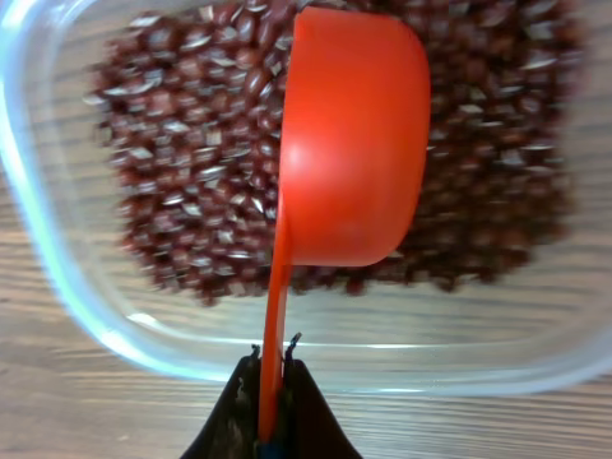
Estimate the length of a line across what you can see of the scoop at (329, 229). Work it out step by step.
Real size ≈ 3.1 cm
Edge pixels: (277, 224), (403, 237)
Apparent size = √((403 − 277)² + (237 − 224)²) = 127 px
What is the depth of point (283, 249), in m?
0.09
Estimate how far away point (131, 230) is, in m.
0.14
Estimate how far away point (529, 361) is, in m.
0.18
